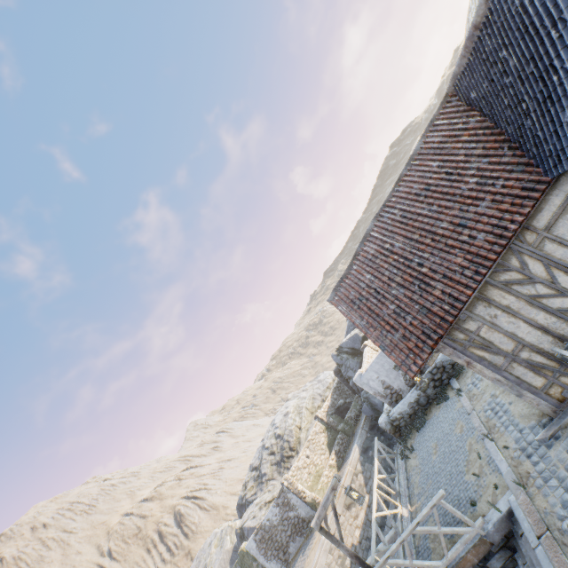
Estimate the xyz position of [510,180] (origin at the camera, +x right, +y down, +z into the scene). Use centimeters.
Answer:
(533, -243, 667)

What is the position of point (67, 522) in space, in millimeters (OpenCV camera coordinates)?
(-48748, 53752, 64062)

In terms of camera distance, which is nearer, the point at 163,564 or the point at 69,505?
the point at 163,564

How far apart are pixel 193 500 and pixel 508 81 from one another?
65131 mm

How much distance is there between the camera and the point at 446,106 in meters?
8.91

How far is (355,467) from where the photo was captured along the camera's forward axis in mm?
19125

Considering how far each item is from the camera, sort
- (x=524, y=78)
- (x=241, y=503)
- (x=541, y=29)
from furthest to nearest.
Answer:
(x=241, y=503) > (x=524, y=78) > (x=541, y=29)

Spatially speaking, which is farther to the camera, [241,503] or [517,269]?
[241,503]

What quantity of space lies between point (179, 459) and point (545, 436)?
9202 centimetres

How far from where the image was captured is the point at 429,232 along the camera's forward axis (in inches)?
316

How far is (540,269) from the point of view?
6277 mm

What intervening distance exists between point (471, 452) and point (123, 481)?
94.2m

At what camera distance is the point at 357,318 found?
9289 millimetres

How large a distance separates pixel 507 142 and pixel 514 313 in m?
4.22

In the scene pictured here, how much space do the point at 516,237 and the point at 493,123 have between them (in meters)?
3.27

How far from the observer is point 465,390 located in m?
10.8

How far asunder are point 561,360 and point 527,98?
561 centimetres

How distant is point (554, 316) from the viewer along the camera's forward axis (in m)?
6.26

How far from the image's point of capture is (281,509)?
20.1 metres

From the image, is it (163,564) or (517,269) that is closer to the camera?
(517,269)

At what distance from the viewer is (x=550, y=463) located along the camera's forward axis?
5969mm

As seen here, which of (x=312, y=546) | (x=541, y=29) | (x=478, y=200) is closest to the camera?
(x=541, y=29)

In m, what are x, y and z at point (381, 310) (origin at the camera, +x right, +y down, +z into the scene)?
(2.96, 0.80, 8.64)
